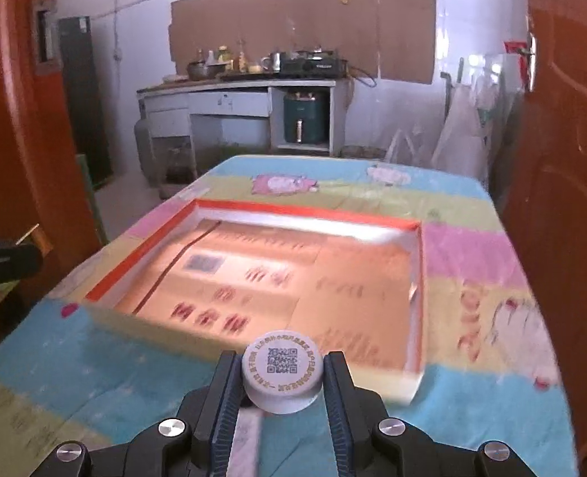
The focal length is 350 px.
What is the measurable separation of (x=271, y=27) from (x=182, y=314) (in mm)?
2196

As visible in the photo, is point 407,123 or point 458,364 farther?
point 407,123

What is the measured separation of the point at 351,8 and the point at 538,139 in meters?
1.549

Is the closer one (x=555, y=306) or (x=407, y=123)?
(x=555, y=306)

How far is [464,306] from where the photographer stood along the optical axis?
0.310 meters

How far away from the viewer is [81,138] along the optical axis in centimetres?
235.5

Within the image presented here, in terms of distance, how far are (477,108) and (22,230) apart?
1.515 m

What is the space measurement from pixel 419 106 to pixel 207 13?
1.549 metres

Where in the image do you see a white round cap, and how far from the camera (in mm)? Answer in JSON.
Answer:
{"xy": [283, 378], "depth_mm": 110}

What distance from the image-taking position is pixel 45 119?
311 millimetres

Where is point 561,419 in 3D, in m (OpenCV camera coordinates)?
(0.216, 0.136, 0.186)

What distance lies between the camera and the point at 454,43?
169.4cm

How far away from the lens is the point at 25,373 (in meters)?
0.232

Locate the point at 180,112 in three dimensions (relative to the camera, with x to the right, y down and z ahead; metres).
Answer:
(-0.656, -0.752, 1.882)

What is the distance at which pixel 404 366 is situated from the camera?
0.250 metres

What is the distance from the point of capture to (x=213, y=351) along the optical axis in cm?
25.0

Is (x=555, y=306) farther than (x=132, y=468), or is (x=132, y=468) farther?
(x=555, y=306)

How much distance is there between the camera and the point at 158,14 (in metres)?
2.085

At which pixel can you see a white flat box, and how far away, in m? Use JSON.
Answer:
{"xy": [238, 471], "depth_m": 0.171}
